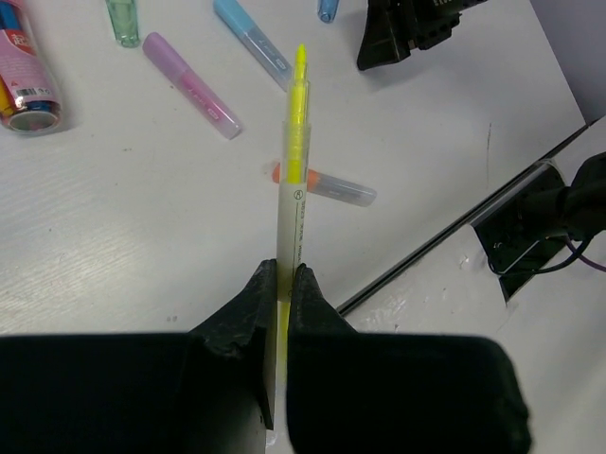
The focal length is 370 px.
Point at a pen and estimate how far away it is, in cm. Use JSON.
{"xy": [158, 51], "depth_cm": 34.3}
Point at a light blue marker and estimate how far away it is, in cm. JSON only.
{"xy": [263, 49], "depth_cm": 38.8}
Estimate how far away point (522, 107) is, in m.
0.56
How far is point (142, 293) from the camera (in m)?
0.33
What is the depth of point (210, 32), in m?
0.38
